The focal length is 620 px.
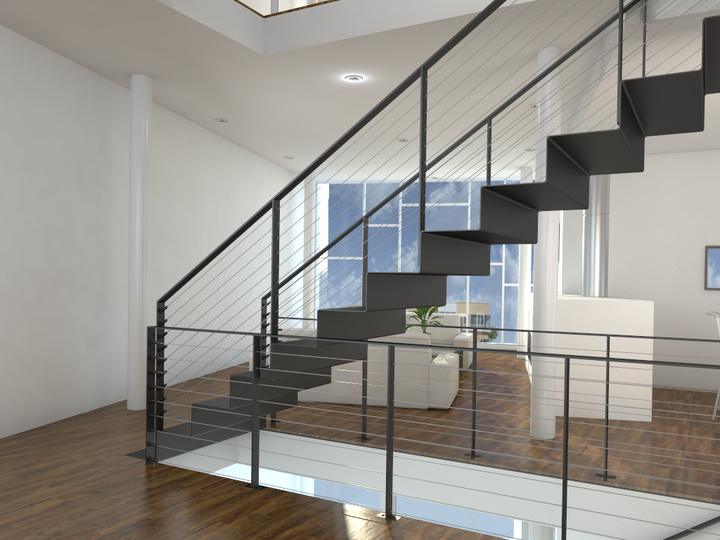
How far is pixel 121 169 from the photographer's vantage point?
475 cm

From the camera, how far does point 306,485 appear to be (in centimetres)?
849

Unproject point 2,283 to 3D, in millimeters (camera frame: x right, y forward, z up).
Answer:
(-2087, 3639, 19)

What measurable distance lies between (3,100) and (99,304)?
151 centimetres

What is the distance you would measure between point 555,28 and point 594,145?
147 cm

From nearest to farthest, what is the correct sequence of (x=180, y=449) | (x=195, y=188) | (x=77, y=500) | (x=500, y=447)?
(x=77, y=500) < (x=180, y=449) < (x=500, y=447) < (x=195, y=188)

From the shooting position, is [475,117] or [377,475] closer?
[377,475]

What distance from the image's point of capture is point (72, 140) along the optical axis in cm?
420

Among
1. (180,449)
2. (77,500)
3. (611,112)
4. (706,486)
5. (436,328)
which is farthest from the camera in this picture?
(436,328)

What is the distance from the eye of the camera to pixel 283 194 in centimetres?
287

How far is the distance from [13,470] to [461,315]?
6769mm

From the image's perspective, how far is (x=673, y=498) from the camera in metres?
2.89

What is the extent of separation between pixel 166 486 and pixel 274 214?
134 centimetres

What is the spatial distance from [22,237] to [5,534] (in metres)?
2.05

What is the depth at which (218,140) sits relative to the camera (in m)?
6.32

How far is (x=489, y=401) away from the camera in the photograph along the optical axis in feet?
16.5

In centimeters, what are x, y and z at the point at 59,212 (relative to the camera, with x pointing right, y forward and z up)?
(-197, 409, 48)

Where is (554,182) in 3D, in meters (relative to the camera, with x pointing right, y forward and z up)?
(0.74, 2.38, 0.40)

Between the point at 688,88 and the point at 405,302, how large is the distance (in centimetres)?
144

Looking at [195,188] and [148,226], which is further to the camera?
[195,188]

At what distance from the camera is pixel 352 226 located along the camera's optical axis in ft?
12.0

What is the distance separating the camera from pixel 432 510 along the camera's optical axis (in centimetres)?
440

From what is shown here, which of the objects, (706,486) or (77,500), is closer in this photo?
(77,500)
